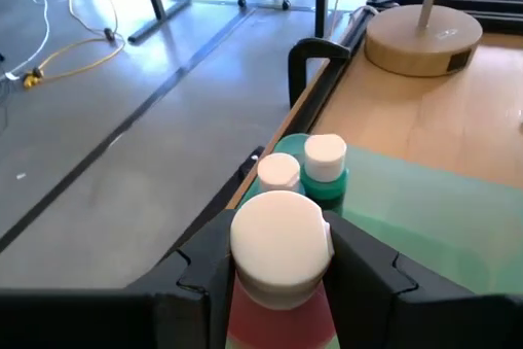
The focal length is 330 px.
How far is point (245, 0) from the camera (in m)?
2.794
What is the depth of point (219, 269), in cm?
7.0
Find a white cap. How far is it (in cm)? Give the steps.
Location: (325, 147)
Opposite edges: (325, 135), (325, 181)
Apparent span = 181 - 135 = 46 px
Physical span ≈ 3.1 cm
Distance from the camera = focal length * physical span / apparent span = 330 * 3.1 / 46 = 22.2 cm
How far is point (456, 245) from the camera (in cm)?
26.4
